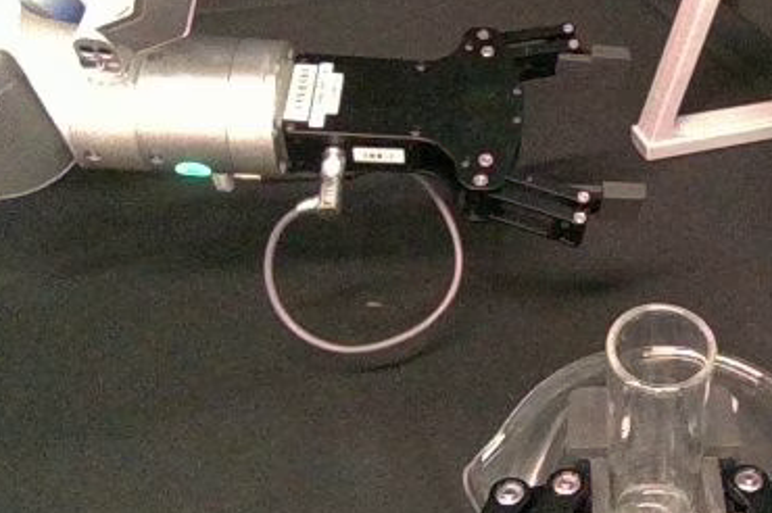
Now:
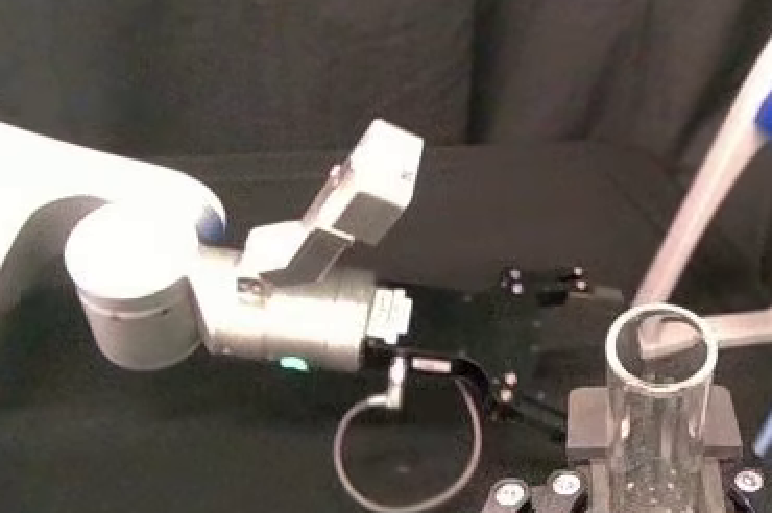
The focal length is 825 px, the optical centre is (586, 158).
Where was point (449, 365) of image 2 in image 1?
[403, 154]
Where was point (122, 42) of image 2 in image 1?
out of view
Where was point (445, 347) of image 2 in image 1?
[393, 127]
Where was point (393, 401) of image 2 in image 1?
[329, 202]
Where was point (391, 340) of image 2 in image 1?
[317, 123]
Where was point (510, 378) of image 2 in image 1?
[484, 159]
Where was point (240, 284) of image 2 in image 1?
[82, 53]
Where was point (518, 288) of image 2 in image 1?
[489, 52]
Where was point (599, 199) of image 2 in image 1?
[601, 1]
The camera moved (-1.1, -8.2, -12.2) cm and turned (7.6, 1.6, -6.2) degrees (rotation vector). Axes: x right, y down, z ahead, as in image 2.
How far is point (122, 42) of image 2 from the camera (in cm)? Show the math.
Match in image 1: out of view, so can't triangulate
Depth by eye ≈ 74.5 cm
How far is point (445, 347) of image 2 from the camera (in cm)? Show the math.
Match in image 1: (393, 127)
Lens distortion: small
Corrected for the turn = (393, 127) rotated by (-7.6, -1.6, 6.2) degrees = (367, 214)
Disparity in y = 214 − 347 = -133 px
Pixels from centre = 214 − 158 = 56 px
Depth = (focal length × move down − pixels from centre × move ahead) / disparity = (825 × (-8.2) − 56 × (-12.2)) / (-133) = (-6765 − (-683.2)) / (-133) = -6081.8 / (-133) = 45.7 cm
